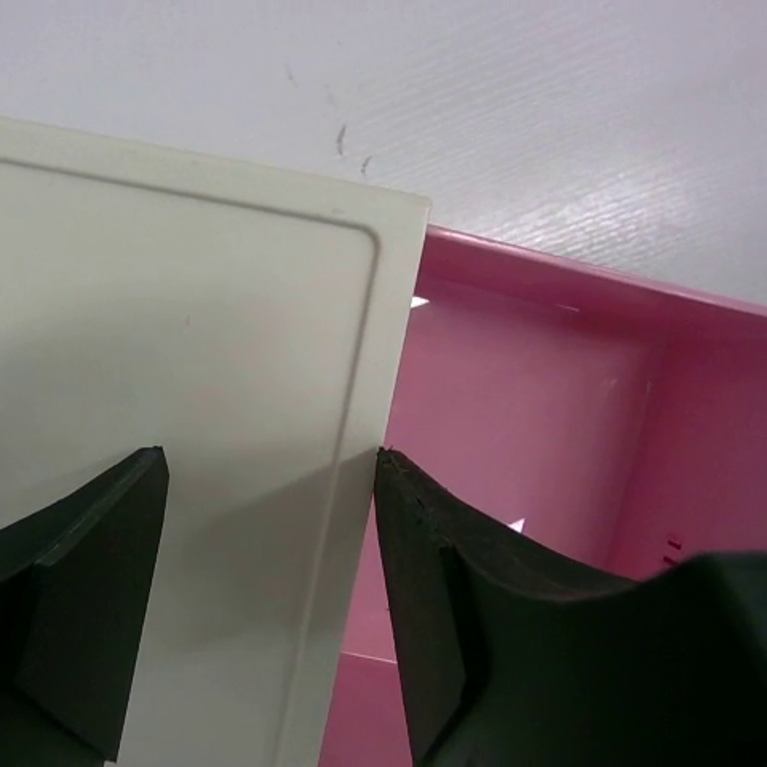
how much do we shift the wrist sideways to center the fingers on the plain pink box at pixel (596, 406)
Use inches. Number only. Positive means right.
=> 5.9
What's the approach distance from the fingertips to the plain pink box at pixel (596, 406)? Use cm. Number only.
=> 9.7
